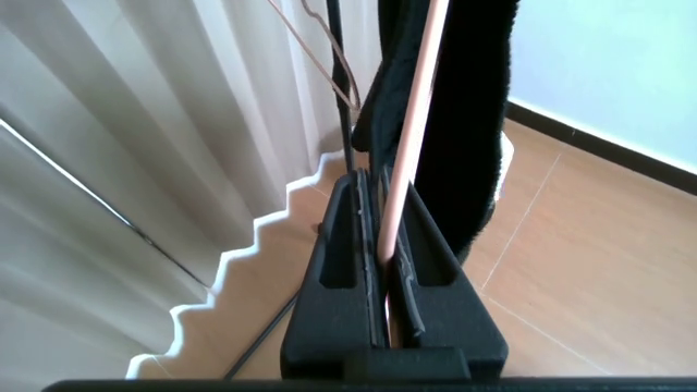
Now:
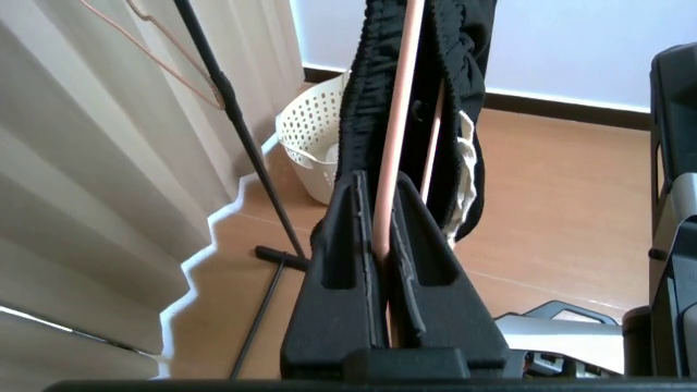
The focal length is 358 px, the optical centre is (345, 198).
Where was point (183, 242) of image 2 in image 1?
[262, 200]
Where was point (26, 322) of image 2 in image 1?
[125, 228]
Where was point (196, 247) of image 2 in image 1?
[271, 208]
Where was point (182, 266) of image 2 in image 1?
[254, 221]
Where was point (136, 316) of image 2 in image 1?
[204, 250]
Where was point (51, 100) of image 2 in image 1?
[194, 49]
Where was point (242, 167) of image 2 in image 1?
[328, 144]
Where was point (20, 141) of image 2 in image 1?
[162, 78]
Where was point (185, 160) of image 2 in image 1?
[283, 126]
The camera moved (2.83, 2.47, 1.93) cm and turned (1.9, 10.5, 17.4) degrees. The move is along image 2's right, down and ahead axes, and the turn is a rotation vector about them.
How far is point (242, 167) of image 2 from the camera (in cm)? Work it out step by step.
In image 1: (328, 144)
Lens distortion: small
Corrected for the turn = (328, 144) rotated by (-1.9, -10.5, -17.4) degrees = (248, 172)
Disparity in x = 248 - 242 = 6 px, too small to triangulate
Depth ≈ 148.6 cm
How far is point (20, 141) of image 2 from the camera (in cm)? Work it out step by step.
In image 1: (162, 78)
Lens distortion: small
Corrected for the turn = (162, 78) rotated by (-1.9, -10.5, -17.4) degrees = (42, 154)
Disparity in x = 42 - 20 = 22 px
Pixels from centre = 42 - 345 = -303 px
Depth = (focal length · move right - pixels from centre · move ahead) / disparity = (358 · 2.83 - (-303) · 1.93) / 22 = (1013.14 - (-584.79)) / 22 = 1597.93 / 22 = 72.6 cm
